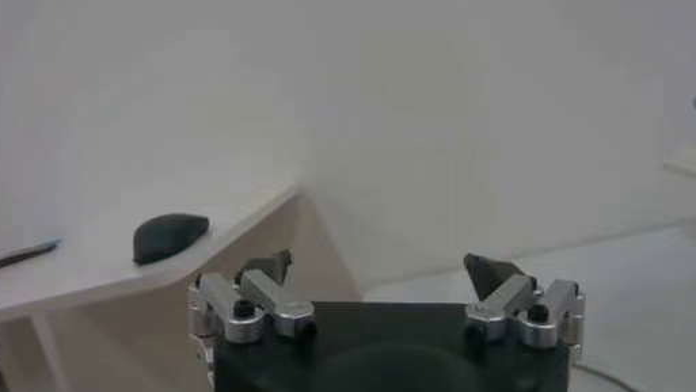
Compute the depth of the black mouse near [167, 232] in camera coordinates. 18.7 inches
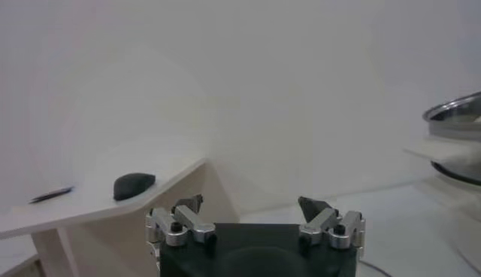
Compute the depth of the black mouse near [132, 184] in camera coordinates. 18.7 inches
